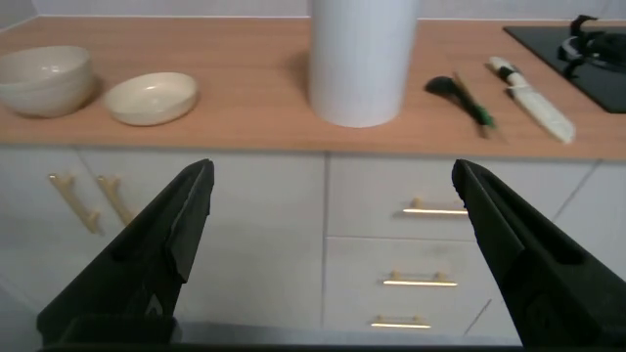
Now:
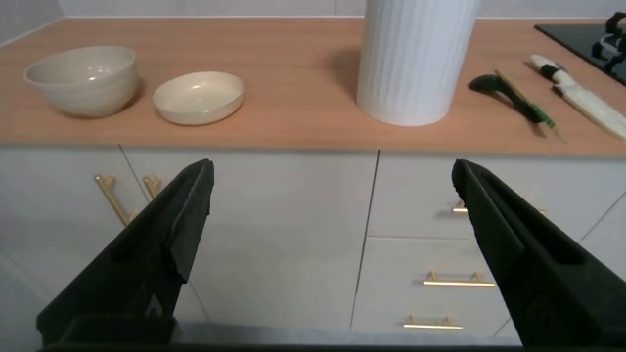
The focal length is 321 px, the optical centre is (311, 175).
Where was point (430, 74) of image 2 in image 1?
[371, 77]
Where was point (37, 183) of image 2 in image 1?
out of view
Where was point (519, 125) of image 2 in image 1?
[466, 127]
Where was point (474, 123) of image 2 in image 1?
[422, 125]
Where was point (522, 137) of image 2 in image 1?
[467, 139]
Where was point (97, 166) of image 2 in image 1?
[53, 166]
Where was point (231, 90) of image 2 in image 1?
[184, 91]
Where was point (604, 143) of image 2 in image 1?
[546, 145]
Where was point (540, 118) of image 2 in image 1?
[485, 120]
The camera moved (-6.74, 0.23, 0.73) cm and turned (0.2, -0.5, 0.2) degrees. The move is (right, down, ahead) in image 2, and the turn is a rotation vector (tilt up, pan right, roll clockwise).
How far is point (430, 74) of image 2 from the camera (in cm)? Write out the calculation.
Same point in image 1: (371, 77)
Lens distortion: small
With the camera's turn undone = (371, 77) rotated by (-0.2, 0.5, -0.2) degrees = (373, 78)
Shift in x = 373 − 430 = -57 px
Pixels from centre = 373 − 311 = 62 px
Depth = (focal length × move right − pixels from centre × move ahead) / shift = (321 × (-6.74) − 62 × 0.73) / (-57) = (-2163.54 − 45.26) / (-57) = -2208.8 / (-57) = 38.8 cm
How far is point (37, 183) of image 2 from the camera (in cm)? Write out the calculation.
Same point in image 1: out of view, so can't triangulate
Depth ≈ 51.7 cm
